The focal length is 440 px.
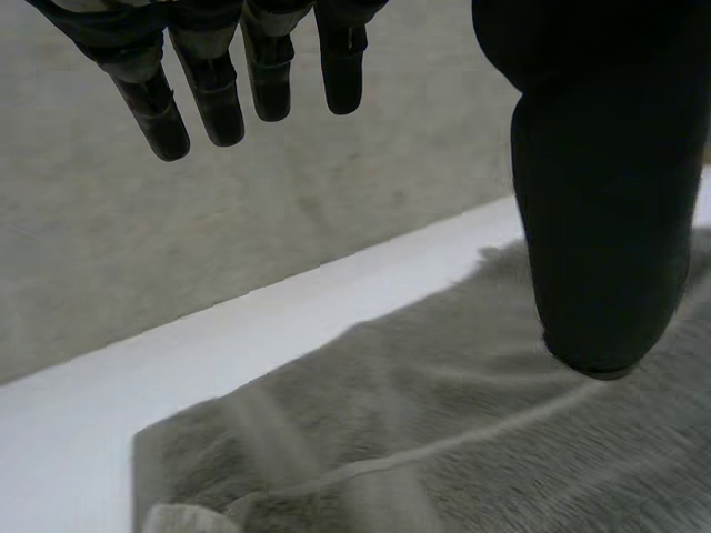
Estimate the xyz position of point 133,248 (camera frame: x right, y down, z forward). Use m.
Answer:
(-0.330, -0.033, 0.643)

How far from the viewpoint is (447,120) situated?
2.842ft

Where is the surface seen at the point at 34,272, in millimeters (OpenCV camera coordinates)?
(-440, 3, 591)

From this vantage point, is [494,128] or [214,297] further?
[494,128]

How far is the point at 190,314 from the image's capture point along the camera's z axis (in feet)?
2.261

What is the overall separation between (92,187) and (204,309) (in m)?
0.238

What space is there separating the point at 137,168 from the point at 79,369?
29.1 cm

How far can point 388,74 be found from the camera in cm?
79.5

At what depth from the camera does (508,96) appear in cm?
92.7

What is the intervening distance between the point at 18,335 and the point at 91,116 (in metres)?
0.318

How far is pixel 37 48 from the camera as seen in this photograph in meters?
0.560

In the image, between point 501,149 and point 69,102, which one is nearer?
point 69,102

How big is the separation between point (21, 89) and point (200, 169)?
236mm

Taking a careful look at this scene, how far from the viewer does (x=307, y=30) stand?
71.9 cm

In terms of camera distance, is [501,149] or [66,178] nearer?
[66,178]

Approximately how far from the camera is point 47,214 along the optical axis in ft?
1.930

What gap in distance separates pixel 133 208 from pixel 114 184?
4.0 centimetres

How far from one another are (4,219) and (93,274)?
12.5 cm

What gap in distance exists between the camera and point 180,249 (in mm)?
673

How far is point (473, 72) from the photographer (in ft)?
2.878

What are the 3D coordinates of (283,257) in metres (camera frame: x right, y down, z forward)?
(-0.125, -0.023, 0.751)
